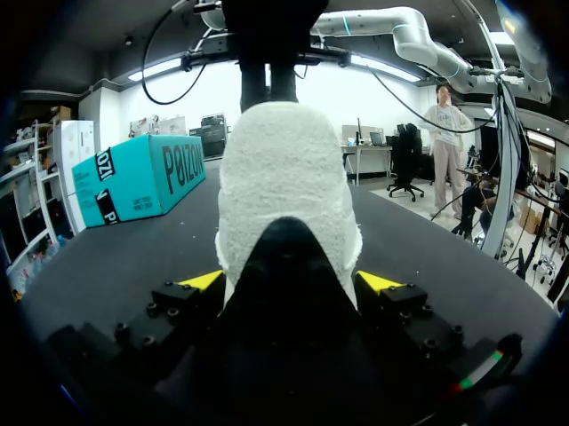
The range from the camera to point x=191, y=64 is 0.106 metres.
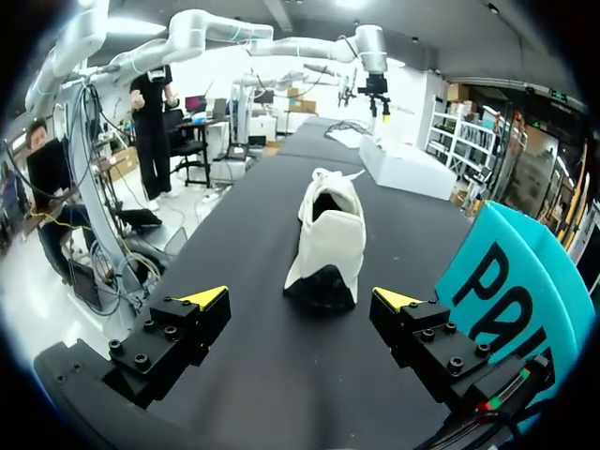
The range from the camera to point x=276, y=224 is 0.356 metres.
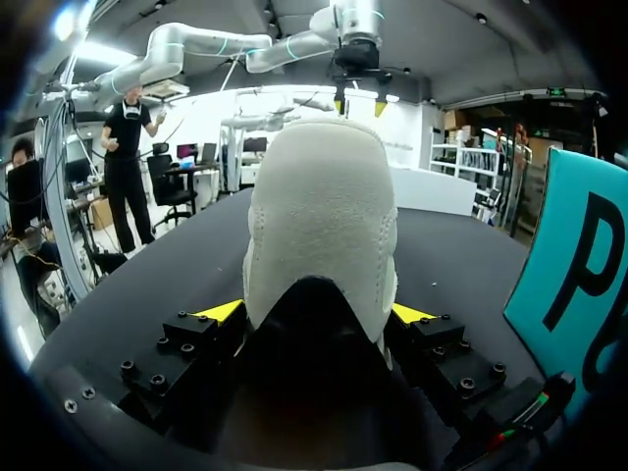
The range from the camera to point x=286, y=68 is 3.617 metres.
